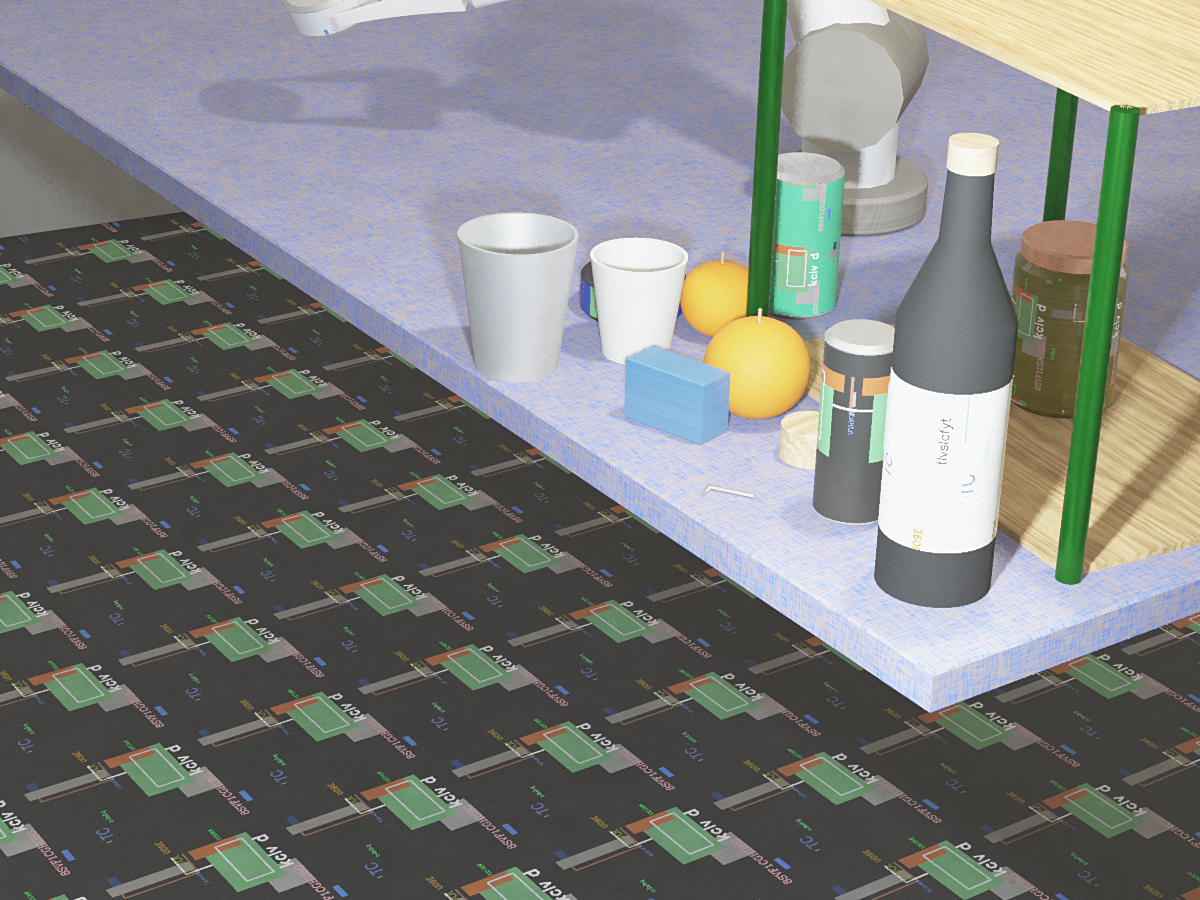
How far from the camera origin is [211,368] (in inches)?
154.88

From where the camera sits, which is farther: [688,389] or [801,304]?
[801,304]

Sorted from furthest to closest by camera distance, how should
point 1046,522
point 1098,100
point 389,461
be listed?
point 389,461, point 1046,522, point 1098,100

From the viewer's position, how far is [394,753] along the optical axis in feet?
9.722

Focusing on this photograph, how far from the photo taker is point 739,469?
1801 millimetres

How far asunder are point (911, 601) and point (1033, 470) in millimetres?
217

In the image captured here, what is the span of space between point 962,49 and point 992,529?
122.7 centimetres

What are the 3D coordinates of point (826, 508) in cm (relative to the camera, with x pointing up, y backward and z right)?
(-4.0, -172.4, 15.4)

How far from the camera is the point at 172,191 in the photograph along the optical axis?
2326 mm

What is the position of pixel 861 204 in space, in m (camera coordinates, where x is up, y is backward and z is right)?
(0.213, -2.207, 0.227)

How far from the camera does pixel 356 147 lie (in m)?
2.401

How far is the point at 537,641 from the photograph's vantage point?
10.517 ft

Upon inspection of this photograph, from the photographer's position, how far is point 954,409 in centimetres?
156.7

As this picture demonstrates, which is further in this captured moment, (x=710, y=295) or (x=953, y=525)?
(x=710, y=295)

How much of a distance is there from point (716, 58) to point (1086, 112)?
39.6cm

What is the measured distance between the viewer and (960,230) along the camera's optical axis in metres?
1.540

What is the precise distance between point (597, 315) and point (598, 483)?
0.241 metres
